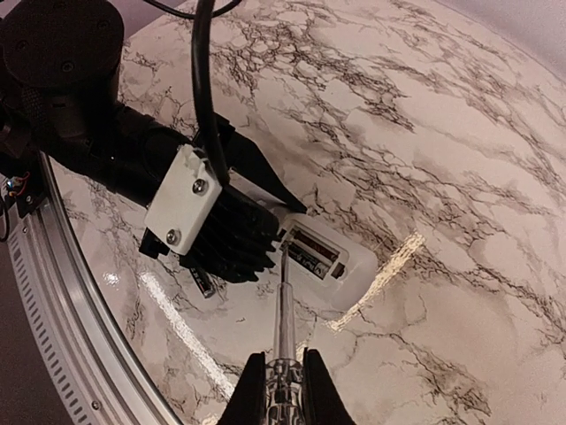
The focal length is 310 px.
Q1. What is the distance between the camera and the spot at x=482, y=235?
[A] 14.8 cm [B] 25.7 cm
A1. [B] 25.7 cm

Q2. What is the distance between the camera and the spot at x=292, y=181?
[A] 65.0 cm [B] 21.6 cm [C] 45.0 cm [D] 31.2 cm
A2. [D] 31.2 cm

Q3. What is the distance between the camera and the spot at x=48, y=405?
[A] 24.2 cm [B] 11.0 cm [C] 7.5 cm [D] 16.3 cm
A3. [A] 24.2 cm

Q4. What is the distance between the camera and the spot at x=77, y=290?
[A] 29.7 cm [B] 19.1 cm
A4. [A] 29.7 cm

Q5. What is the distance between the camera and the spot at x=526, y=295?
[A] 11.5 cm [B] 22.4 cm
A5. [B] 22.4 cm

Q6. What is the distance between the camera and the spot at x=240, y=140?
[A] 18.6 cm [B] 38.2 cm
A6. [A] 18.6 cm

